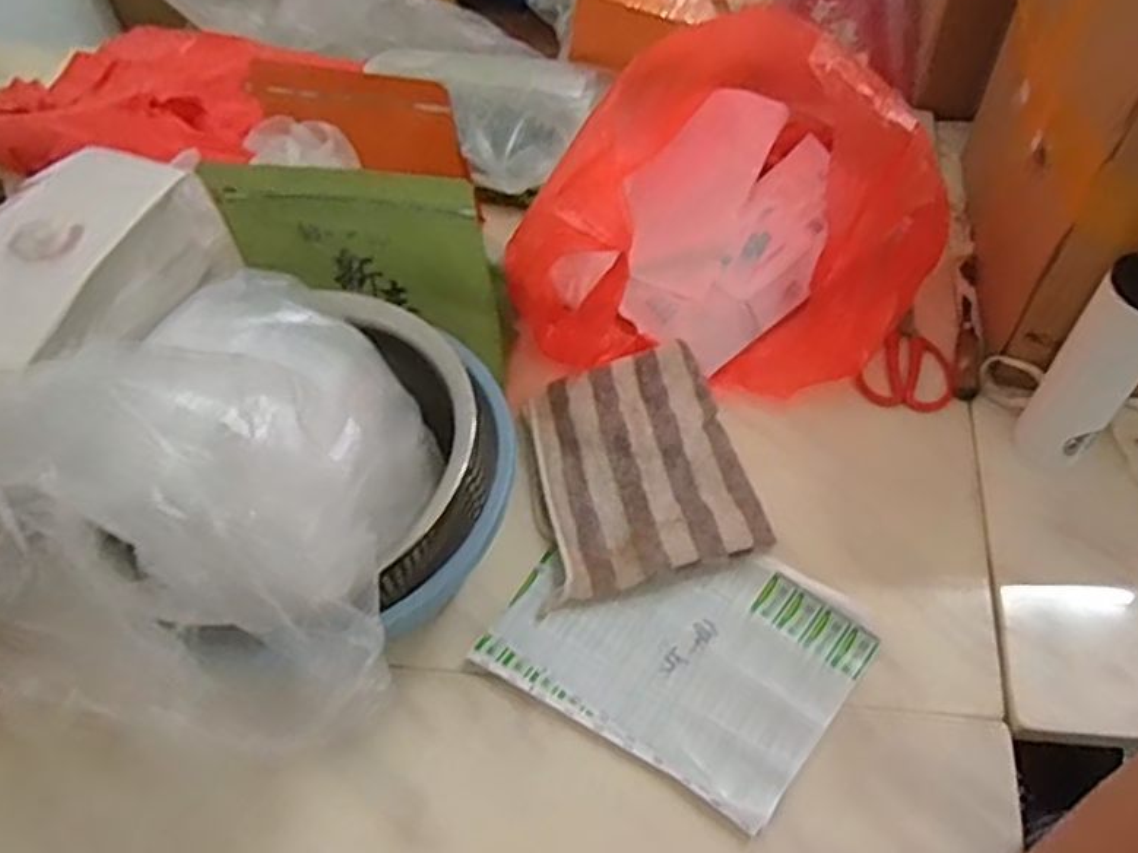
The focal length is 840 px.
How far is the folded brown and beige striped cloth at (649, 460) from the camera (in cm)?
75.3
